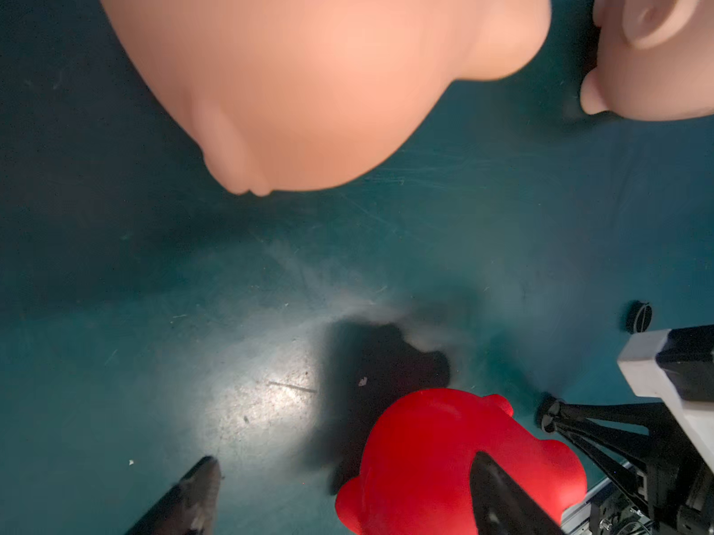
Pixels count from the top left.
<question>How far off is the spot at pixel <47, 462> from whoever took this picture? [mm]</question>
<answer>129 mm.</answer>
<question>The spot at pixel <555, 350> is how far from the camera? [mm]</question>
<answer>282 mm.</answer>
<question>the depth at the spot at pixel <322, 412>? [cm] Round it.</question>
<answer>19 cm.</answer>
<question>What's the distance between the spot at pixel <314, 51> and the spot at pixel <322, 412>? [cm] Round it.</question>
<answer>18 cm.</answer>
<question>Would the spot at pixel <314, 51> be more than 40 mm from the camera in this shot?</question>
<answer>Yes.</answer>
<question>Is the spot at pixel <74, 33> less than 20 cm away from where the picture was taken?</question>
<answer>Yes.</answer>
